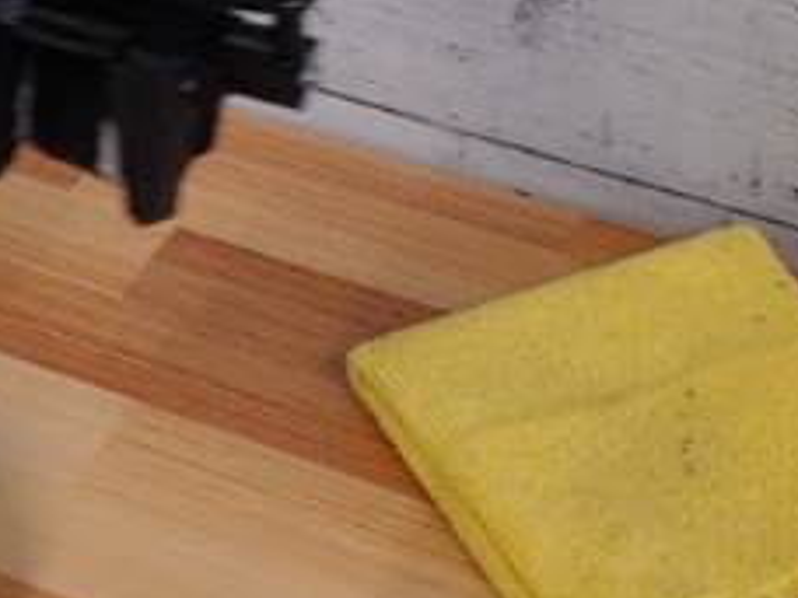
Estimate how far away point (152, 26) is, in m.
0.40
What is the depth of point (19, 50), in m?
0.44
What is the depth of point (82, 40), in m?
0.41
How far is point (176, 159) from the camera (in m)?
0.42
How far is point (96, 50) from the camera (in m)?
0.41
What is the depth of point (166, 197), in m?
0.43
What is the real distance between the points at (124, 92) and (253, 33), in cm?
2.7
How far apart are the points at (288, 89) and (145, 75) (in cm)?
2.7
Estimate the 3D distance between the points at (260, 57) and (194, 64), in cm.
1.3
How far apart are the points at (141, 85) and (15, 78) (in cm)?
5.4
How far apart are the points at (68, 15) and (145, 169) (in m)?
0.03
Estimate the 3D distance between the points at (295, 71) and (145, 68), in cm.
2.8
